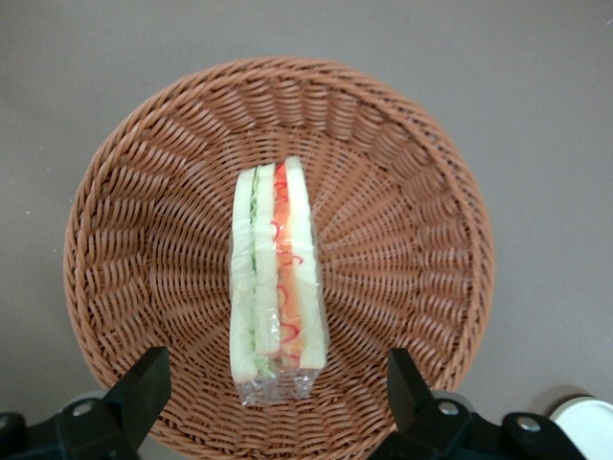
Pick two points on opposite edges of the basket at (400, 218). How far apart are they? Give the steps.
True span ≈ 29.0 cm
Opposite edges: (64, 258), (492, 258)
Span in pixels = 492 − 64 = 428 px
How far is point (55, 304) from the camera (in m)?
0.30
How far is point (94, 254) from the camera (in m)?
0.26
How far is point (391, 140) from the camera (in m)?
0.26
